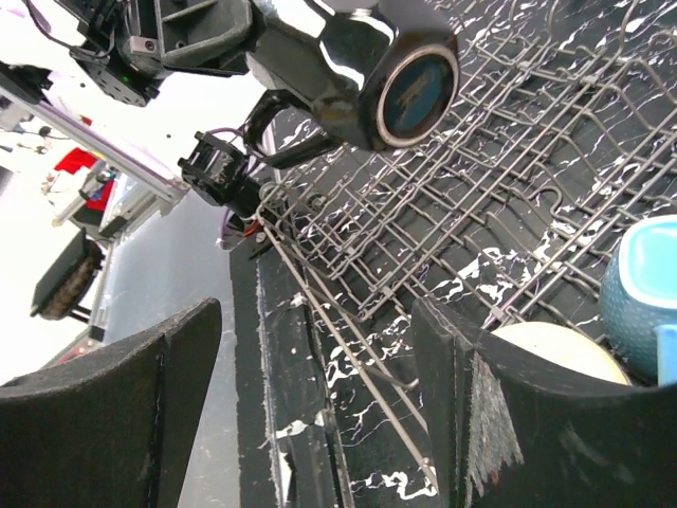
The axial distance from the jaws to the cup at <638, 295> is 29 mm.
The axial distance from the jaws to the dish rack at <506, 214> is 202 mm.
For the fingers to line up with the dish rack at <506, 214>, the hand should shift 173 mm right.
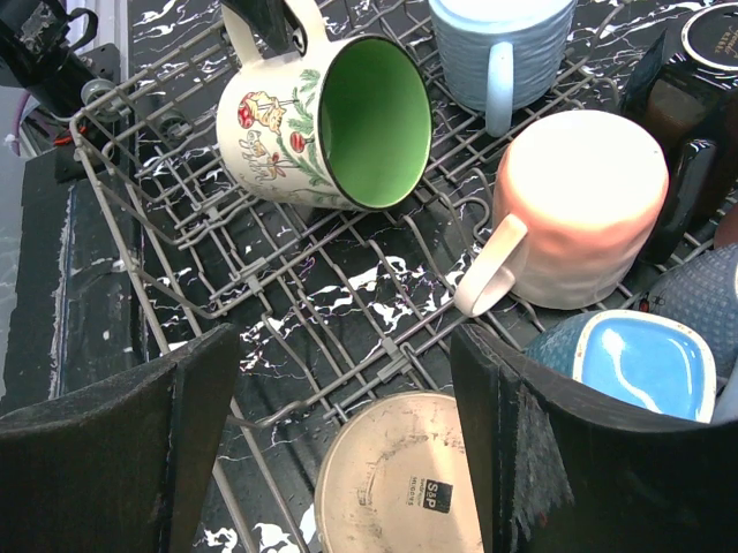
The axial distance from the jaws to the dish rack at <339, 296> is 125 mm.
The axial distance from the jaws to the cup at <318, 131> is 132 mm.
For the fingers to line up with the cup at <318, 131>, the hand should shift 17 mm left.
